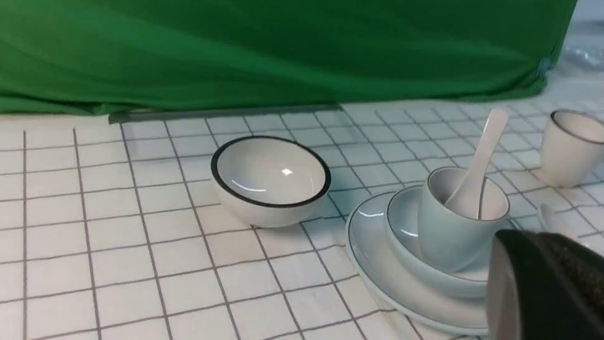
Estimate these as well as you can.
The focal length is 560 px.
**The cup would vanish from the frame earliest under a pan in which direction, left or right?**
Left.

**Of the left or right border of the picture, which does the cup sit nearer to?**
Right.

